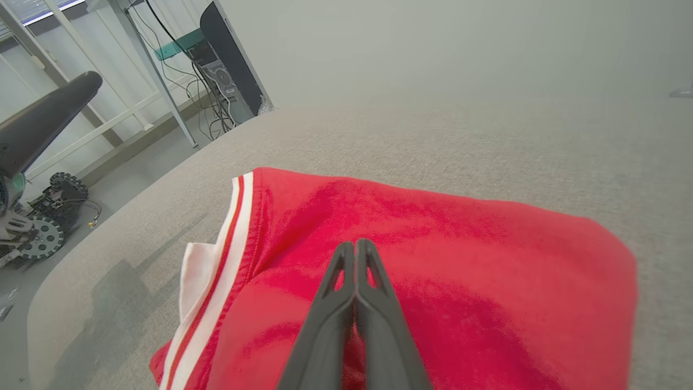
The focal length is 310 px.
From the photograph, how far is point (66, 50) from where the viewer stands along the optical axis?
5.878 ft

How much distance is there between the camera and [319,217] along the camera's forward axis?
0.195 metres

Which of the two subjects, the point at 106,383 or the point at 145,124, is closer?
the point at 106,383

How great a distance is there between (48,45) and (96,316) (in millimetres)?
2202

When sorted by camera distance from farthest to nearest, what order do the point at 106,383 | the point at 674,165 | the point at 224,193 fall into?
the point at 224,193
the point at 106,383
the point at 674,165

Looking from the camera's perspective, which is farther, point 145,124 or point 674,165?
point 145,124

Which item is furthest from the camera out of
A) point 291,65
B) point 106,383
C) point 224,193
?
point 291,65

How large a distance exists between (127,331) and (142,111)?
2.424 meters

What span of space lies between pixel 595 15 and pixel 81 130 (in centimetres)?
262.0

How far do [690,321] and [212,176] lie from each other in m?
0.478

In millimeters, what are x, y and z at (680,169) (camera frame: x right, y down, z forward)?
(196, -16, 171)

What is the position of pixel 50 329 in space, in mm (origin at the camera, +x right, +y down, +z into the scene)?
(-307, 138, 297)

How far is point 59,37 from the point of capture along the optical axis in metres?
1.750

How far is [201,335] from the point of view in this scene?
15.9cm

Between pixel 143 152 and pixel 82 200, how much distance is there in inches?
19.09

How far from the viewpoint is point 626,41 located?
42.6 centimetres

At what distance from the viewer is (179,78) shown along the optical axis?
2020 mm

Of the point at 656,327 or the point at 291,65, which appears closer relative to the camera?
the point at 656,327

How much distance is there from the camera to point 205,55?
1377mm

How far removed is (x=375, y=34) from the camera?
665 mm

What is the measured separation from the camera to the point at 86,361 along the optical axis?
0.240 metres

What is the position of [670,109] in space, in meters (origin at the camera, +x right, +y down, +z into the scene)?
(0.246, -0.065, 0.225)

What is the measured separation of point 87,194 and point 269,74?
1.737 m
